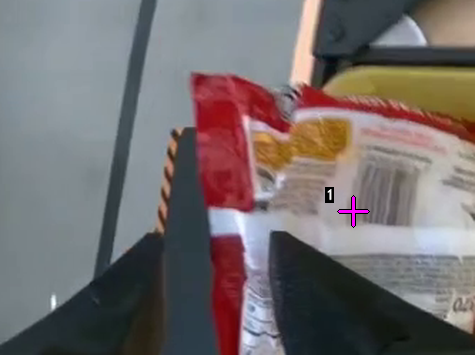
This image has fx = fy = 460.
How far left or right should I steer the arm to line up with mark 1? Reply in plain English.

I need to move sideways to line up with mark 1, and the move is 45 mm right.

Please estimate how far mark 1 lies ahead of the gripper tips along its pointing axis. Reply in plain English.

Projected onto the approach axis, the distance from the fingertips to mark 1 comes to 35 mm.

